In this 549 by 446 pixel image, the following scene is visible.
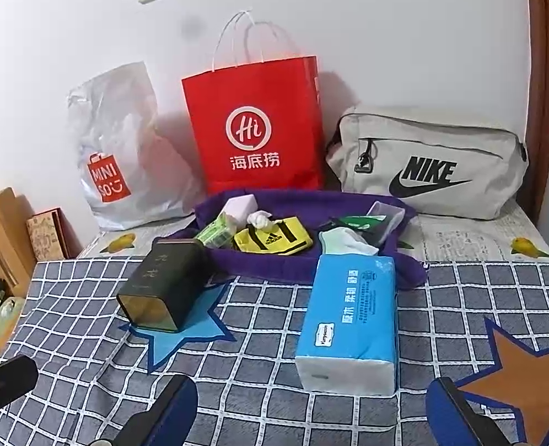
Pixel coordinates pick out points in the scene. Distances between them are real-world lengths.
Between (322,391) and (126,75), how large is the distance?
58.6cm

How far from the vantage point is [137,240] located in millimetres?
637

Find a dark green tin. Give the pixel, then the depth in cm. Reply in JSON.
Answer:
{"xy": [162, 284], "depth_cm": 38.9}

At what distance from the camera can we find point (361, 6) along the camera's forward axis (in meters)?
0.569

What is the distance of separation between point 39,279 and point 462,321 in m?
0.732

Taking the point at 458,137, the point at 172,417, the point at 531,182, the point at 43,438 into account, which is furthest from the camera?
the point at 531,182

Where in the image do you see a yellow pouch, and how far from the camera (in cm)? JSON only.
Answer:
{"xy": [272, 240], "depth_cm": 51.0}

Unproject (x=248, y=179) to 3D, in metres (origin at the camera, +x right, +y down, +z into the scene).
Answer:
(-0.051, -0.085, 0.656)

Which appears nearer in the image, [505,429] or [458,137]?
[505,429]

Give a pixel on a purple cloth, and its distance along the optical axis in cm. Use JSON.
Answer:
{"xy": [305, 267], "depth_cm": 42.9}

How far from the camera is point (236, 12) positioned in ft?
2.006

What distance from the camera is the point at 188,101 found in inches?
23.77

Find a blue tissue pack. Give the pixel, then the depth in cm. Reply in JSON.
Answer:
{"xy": [352, 322], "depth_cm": 29.1}

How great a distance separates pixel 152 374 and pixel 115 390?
52 millimetres

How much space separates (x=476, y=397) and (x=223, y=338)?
283 millimetres

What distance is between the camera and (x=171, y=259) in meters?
0.431

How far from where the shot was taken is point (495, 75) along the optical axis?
22.56 inches

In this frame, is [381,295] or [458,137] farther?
[458,137]

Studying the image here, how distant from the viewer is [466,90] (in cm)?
60.5

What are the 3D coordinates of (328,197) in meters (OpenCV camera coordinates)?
(0.094, -0.047, 0.594)

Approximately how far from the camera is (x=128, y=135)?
56.7 cm
